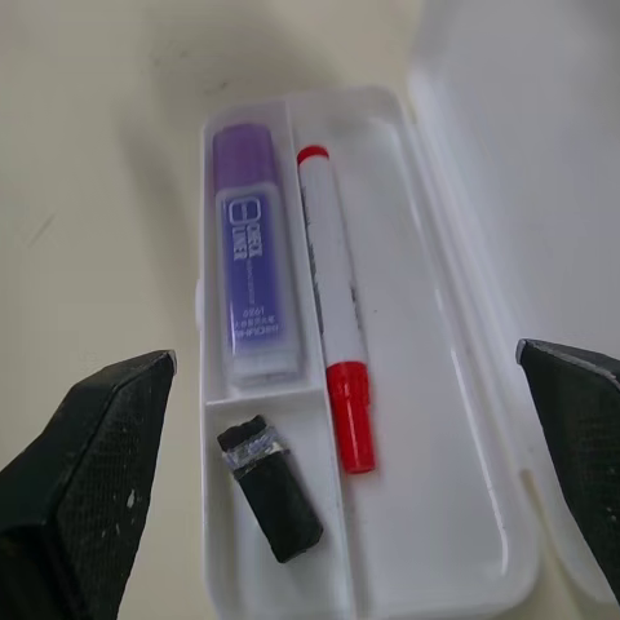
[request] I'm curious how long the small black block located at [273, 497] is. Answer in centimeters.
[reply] I'd say 4.2 centimeters.
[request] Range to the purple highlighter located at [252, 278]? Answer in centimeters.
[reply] Roughly 17.8 centimeters from the viewpoint.
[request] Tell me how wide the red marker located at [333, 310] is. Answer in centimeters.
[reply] Probably around 1.3 centimeters.
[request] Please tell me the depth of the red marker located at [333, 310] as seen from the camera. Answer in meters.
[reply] Roughly 0.184 meters.
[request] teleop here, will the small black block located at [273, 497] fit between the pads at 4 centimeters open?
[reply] Yep
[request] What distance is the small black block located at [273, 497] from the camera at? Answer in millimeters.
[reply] Roughly 146 millimeters.
